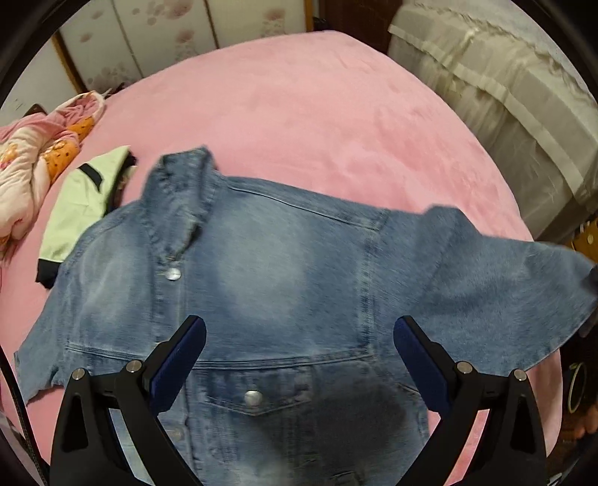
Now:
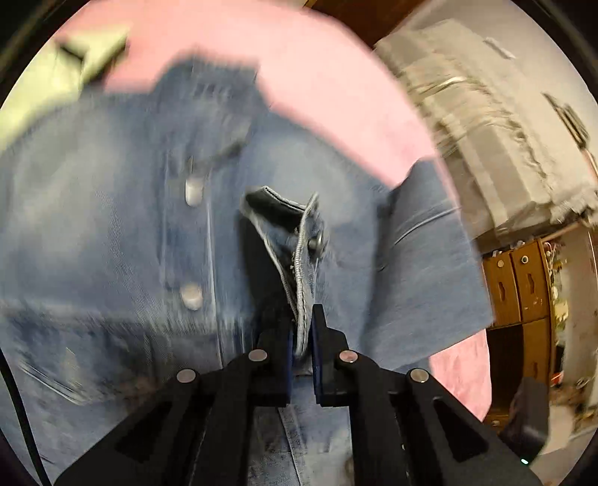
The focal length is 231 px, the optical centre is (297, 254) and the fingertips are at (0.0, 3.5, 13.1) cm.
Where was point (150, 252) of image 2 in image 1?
[147, 318]
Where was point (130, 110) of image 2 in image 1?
[133, 223]
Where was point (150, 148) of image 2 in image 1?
[146, 250]
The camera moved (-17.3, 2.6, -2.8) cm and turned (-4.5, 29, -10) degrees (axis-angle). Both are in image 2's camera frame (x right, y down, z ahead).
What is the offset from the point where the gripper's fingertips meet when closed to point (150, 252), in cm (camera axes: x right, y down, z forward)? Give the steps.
Match in image 1: (147, 318)
Lens distortion: too large to triangulate
Estimated depth ≈ 14.2 cm
Right of the camera ≈ -10.6 cm
Down from the camera ≈ -0.1 cm
Offset = (right, down, depth) - fingertips = (-10.6, -0.1, 14.2) - (0.0, 3.5, 13.1) = (-10.6, -3.6, 1.1) cm
Is that point where the fingertips would close? no
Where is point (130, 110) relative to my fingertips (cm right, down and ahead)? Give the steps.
Match in image 1: (133, 223)
Lens distortion: too large to triangulate
Estimated depth ≈ 15.2 cm
Right of the camera ≈ -16.9 cm
Down from the camera ≈ -14.6 cm
Offset = (right, down, depth) - fingertips = (-16.9, -14.6, 15.2) - (0.0, 3.5, 13.1) = (-16.9, -18.1, 2.1) cm
Is that point where the fingertips would close? no
